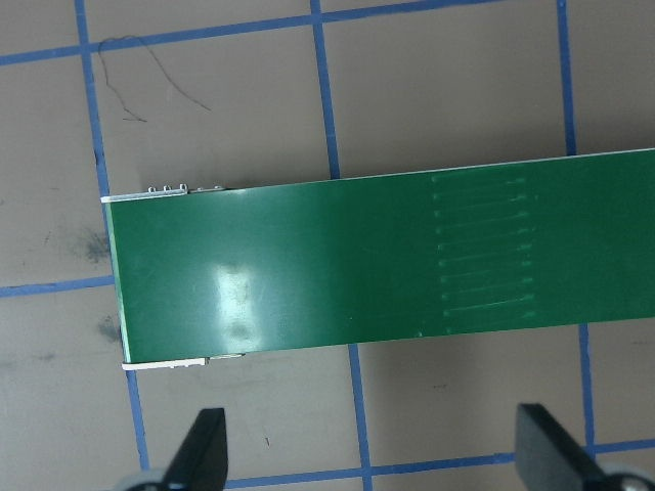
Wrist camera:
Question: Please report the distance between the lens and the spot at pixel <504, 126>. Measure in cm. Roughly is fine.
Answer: 48

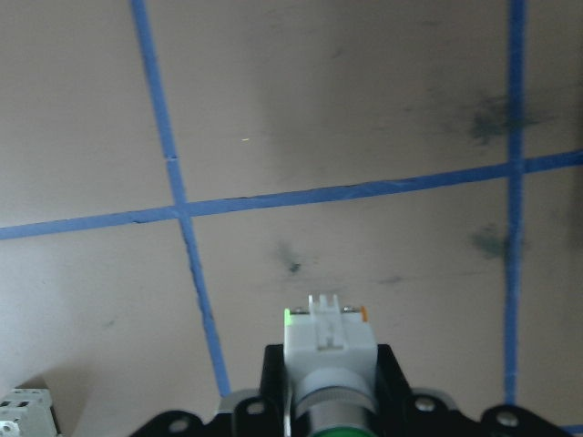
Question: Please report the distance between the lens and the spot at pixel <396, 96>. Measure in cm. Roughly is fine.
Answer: 29

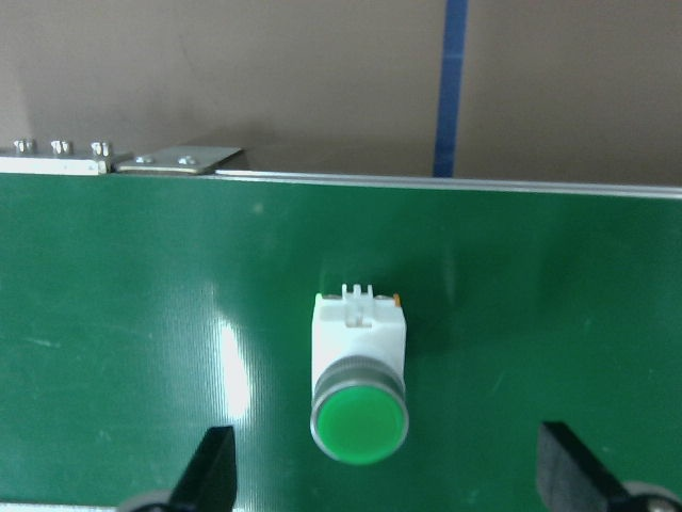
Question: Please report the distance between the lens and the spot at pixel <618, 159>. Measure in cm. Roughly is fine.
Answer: 24

